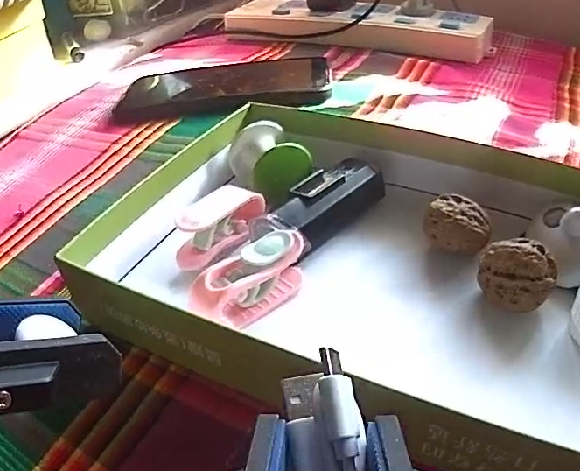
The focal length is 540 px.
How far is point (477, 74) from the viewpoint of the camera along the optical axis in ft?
1.318

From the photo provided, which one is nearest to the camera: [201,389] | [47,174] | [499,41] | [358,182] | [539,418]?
[539,418]

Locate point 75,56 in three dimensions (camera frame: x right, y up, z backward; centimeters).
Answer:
(-23.2, 19.8, -53.1)

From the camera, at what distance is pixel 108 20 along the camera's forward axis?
0.591 meters

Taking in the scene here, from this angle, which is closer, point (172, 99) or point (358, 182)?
point (358, 182)

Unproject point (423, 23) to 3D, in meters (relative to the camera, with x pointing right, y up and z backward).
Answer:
(0.113, 0.186, -0.433)

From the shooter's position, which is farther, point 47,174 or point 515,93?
point 515,93

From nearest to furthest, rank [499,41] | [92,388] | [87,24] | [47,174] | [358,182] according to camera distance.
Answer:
1. [92,388]
2. [358,182]
3. [47,174]
4. [499,41]
5. [87,24]

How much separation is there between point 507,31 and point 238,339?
0.507m

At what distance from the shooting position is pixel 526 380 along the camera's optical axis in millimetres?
174

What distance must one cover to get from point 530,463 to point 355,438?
0.188 ft

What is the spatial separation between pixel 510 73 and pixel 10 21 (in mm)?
466

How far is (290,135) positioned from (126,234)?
0.106 meters

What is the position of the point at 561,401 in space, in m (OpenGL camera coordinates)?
(0.095, -0.056, -0.165)

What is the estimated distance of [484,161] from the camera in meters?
0.241

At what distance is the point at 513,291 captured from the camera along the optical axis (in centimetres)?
18.8

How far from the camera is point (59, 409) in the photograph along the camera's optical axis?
0.187 metres

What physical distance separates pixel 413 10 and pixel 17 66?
0.392 m

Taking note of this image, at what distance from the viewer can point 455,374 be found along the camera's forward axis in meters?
0.181

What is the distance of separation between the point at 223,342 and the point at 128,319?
47mm

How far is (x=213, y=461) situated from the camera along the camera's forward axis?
0.164m

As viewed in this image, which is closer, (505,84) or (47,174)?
(47,174)

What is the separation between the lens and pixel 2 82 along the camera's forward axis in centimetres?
47.7
